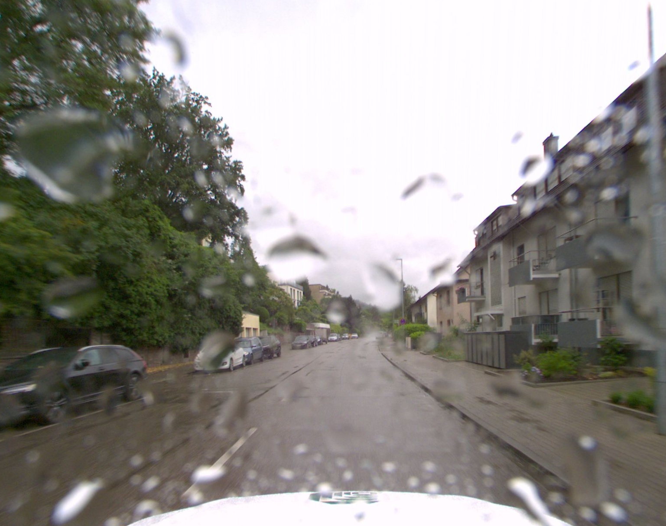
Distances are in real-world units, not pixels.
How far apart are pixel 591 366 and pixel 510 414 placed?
808cm

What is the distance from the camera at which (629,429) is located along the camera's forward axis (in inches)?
226

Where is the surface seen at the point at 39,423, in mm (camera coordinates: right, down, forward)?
(-5541, 3001, 7630)

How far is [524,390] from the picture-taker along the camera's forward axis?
9736 mm

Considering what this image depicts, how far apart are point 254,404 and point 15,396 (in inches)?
176

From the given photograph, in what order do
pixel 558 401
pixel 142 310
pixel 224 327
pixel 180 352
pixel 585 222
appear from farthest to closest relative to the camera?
1. pixel 224 327
2. pixel 180 352
3. pixel 142 310
4. pixel 585 222
5. pixel 558 401

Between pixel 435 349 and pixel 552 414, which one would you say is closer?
pixel 552 414

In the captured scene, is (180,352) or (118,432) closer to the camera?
(118,432)

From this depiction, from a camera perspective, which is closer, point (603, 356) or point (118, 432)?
point (118, 432)

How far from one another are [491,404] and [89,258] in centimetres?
1292

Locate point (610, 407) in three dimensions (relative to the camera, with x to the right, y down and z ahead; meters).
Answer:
(4.95, 2.53, 7.10)

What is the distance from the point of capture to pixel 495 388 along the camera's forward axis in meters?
10.3

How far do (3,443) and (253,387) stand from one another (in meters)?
6.59

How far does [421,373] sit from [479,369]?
230 centimetres

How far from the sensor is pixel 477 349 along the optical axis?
1771 cm

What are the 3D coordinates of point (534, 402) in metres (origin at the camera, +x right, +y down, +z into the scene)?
(4.16, 2.84, 8.27)

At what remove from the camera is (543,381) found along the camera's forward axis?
1078 cm

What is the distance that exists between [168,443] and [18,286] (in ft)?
24.5

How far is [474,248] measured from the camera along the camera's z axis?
108 feet

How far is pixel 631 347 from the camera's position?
531 inches

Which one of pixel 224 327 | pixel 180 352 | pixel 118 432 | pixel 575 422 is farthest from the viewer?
pixel 224 327

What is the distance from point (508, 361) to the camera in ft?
46.3

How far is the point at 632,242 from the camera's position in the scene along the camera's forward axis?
1374cm
